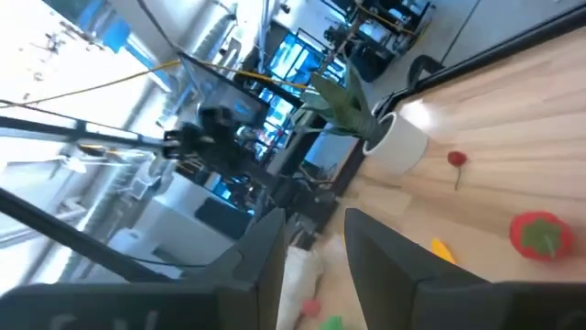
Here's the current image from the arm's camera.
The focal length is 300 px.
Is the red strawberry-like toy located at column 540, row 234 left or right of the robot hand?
Right.
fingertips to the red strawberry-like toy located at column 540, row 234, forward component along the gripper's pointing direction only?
Roughly 96 mm.
